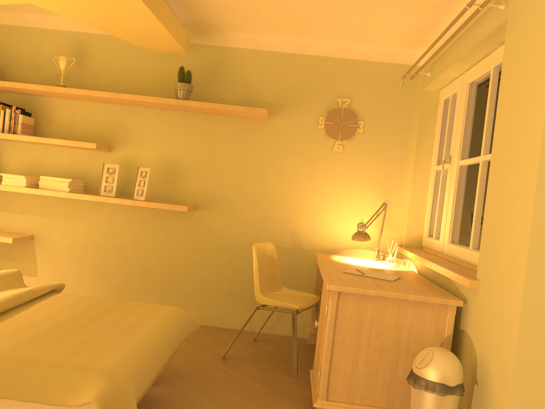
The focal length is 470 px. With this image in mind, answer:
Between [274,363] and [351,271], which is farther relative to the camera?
[274,363]

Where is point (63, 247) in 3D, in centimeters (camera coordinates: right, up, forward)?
(-175, -36, 395)

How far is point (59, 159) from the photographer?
3941 millimetres

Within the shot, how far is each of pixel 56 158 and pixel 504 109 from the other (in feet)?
11.1

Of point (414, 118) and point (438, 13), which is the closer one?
point (438, 13)

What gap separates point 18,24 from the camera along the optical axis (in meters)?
3.94

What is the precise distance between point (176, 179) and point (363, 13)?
6.27ft

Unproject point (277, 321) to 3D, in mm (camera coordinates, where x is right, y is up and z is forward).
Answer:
(42, -960, 3877)

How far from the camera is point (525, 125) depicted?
6.42 ft

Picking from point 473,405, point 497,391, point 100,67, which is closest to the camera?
point 497,391

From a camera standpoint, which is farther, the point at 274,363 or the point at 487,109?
the point at 274,363

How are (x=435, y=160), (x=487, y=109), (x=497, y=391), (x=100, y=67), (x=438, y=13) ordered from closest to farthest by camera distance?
(x=497, y=391) → (x=487, y=109) → (x=438, y=13) → (x=435, y=160) → (x=100, y=67)

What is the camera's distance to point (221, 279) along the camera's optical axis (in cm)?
389

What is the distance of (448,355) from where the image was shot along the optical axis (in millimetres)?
2069

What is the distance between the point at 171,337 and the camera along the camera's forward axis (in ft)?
7.72

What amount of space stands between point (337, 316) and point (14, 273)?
190cm

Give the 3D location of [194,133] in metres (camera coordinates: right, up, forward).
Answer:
(-0.64, 0.58, 3.89)

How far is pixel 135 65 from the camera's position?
3901 millimetres

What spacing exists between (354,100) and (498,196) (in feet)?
6.23

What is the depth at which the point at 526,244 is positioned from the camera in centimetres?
184

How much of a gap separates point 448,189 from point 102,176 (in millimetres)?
2624

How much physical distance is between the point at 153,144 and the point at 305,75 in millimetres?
1367

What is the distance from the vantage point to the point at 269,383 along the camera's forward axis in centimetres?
285
